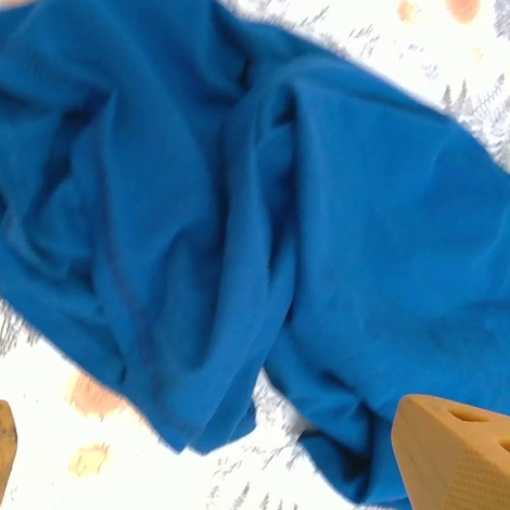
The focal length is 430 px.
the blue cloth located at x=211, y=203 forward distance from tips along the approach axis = 0.117m
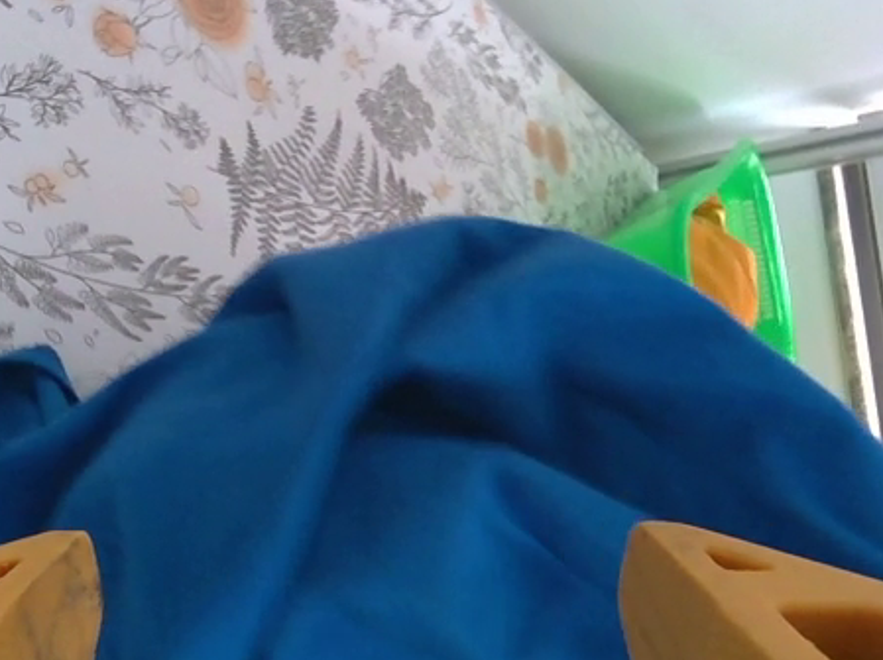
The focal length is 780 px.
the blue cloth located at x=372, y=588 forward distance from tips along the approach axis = 0.028m
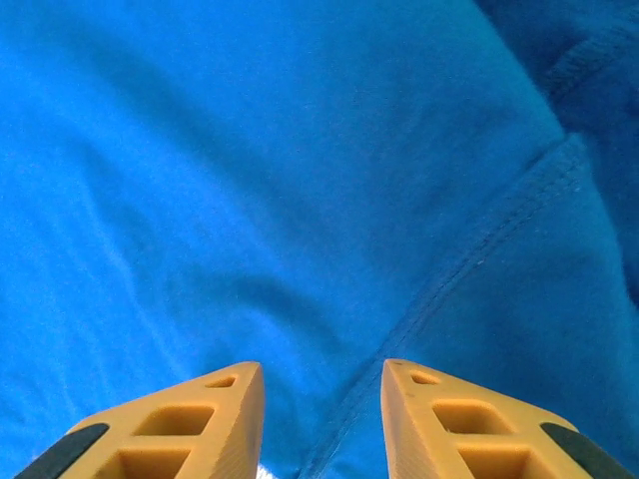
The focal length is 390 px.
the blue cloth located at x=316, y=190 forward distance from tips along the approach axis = 0.052m
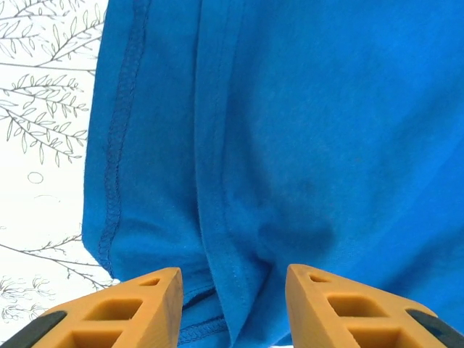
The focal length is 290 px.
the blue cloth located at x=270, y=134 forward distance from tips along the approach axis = 0.059m
